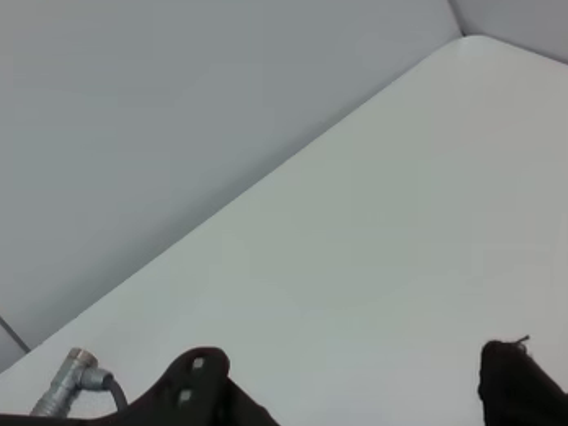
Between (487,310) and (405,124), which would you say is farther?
(405,124)

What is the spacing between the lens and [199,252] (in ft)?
2.35

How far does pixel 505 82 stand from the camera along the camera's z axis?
0.71 m

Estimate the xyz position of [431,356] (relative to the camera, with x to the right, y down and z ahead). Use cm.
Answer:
(7.9, 7.7, 54.2)

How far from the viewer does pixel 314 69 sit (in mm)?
754

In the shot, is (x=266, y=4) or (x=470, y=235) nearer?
(x=470, y=235)

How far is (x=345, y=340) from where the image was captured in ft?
1.91

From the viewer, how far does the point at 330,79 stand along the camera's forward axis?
763 millimetres

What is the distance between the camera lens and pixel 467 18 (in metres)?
0.78

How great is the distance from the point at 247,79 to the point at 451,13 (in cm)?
17.9

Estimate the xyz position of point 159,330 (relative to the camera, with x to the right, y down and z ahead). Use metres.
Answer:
(-0.085, 0.080, 0.673)

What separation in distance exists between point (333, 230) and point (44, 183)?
21.0 centimetres

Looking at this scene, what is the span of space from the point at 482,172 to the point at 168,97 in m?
0.23

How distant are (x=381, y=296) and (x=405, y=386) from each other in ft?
0.25

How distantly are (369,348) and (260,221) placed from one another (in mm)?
173

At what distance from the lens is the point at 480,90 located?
2.342 feet

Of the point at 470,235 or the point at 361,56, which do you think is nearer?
the point at 470,235

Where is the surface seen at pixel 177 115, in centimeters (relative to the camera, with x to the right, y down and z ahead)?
(-7.9, -7.2, 72.2)

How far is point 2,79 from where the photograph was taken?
0.66 meters

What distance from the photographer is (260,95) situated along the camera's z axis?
2.440 ft

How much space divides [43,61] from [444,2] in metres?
0.32
